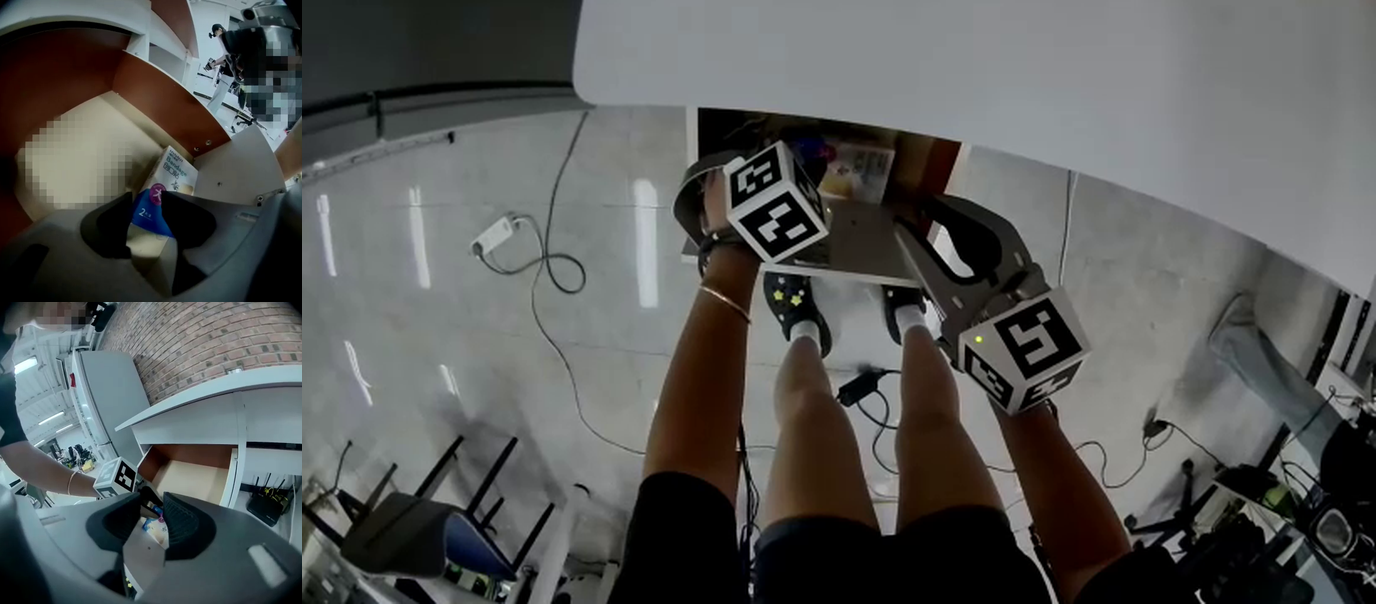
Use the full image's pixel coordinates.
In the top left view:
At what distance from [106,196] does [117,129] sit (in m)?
0.113

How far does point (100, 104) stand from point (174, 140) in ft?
0.612

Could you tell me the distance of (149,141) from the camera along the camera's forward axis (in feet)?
0.586

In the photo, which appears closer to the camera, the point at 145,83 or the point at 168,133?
the point at 145,83

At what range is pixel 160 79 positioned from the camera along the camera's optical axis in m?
0.134

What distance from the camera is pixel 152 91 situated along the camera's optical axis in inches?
6.11

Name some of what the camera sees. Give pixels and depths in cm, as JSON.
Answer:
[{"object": "white bandage box", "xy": [177, 172], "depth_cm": 15.2}, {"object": "small blue packet", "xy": [147, 216], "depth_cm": 10.0}]

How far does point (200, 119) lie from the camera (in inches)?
6.04

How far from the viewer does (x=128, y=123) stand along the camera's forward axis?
17.1 centimetres

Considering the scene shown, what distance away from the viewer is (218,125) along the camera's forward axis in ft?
0.468

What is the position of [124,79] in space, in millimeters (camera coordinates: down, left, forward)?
(-157, 56, 156)

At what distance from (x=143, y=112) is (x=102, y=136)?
0.113 m

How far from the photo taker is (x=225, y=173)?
0.399 feet

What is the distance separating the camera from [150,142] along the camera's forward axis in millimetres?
179

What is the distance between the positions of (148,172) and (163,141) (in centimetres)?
8.1

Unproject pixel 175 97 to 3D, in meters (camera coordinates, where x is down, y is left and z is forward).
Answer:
(-0.097, -0.046, 0.146)

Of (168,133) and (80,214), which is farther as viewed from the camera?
(168,133)

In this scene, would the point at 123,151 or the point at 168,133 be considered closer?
the point at 123,151
